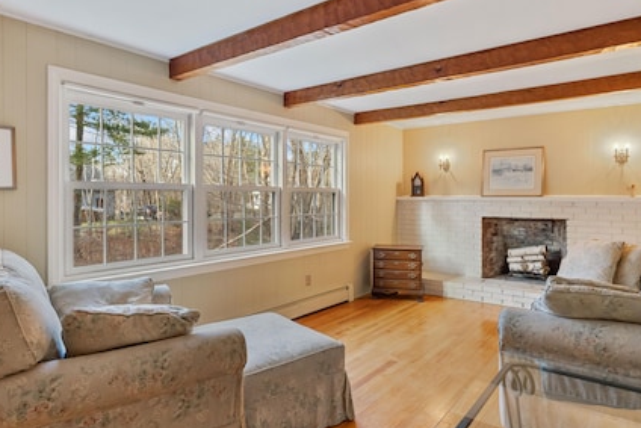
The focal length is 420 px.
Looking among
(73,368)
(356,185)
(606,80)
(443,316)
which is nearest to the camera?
(73,368)

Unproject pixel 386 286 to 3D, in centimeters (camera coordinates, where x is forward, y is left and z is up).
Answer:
(520, -84, -90)

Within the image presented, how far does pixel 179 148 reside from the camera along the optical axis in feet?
11.3

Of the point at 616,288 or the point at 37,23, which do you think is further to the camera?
the point at 37,23

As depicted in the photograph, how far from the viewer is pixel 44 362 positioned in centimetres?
150

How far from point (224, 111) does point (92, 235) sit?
56.7 inches

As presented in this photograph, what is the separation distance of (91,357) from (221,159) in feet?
7.97

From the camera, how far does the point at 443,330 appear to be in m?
3.90

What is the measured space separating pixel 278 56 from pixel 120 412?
2.49 m

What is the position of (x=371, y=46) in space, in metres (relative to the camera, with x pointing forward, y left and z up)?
(2.90, -0.37, 1.19)

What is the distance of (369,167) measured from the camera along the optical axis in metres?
5.42

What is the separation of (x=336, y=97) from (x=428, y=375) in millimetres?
2482

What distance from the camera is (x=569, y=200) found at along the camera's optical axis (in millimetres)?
4582

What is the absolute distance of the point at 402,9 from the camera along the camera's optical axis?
1981 mm

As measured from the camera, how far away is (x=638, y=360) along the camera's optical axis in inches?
69.2

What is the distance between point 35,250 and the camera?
2.62 meters

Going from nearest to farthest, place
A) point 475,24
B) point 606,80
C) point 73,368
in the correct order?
1. point 73,368
2. point 475,24
3. point 606,80

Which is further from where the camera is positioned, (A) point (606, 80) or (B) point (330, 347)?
(A) point (606, 80)

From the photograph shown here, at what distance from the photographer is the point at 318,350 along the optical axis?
2245mm

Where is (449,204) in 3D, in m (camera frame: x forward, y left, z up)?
(5.51, -1.75, 0.13)

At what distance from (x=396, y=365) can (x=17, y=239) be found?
2.61 m

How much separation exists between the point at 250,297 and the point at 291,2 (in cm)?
256

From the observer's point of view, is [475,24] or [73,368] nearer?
[73,368]
